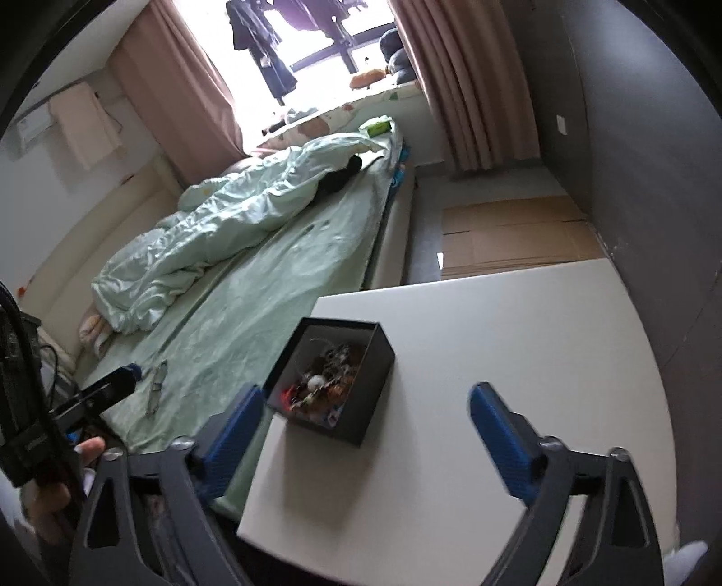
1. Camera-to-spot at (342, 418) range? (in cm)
22.5
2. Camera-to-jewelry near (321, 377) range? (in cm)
28.8
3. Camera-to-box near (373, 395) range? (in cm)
27.2
